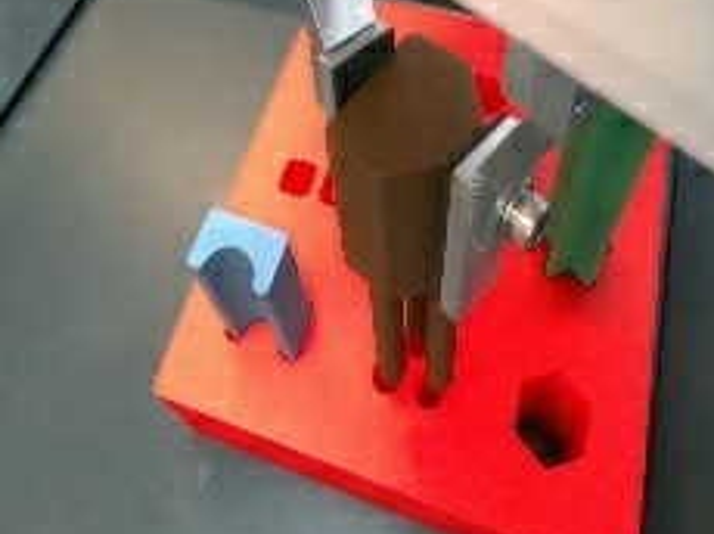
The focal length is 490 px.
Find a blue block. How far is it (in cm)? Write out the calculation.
Pixel: (246, 268)
Edges: (188, 257), (309, 305)
Size in pixels = √((309 − 188)² + (305 − 257)²) = 130 px
Actual size ≈ 5.7 cm
Distance from the camera = focal length × actual size ÷ size in pixels = 490 × 5.7 ÷ 130 = 21.5 cm
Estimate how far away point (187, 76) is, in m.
0.383
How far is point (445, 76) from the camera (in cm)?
13.0
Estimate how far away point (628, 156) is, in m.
0.180
